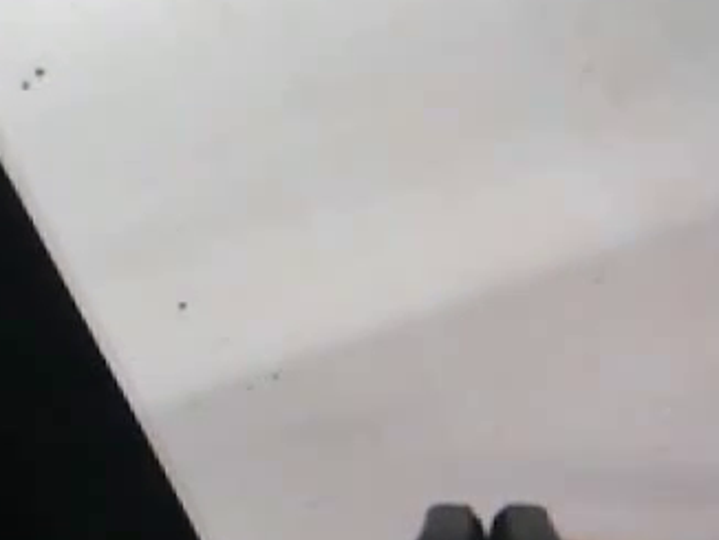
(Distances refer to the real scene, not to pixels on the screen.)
distance from the spot at x=201, y=54 to the spot at x=334, y=98 = 2.0 centimeters
nearer of the spot at x=14, y=276 and the spot at x=148, y=73 = the spot at x=148, y=73
distance the spot at x=228, y=65 to the spot at x=14, y=276 = 20.8 centimeters
the spot at x=334, y=98 distance to camera = 16.7 centimeters
distance the spot at x=298, y=402 to the spot at x=27, y=159 = 5.6 centimeters
the spot at x=201, y=54 z distance from camera = 16.6 centimeters
the spot at x=298, y=402 depth estimate = 18.0 centimeters
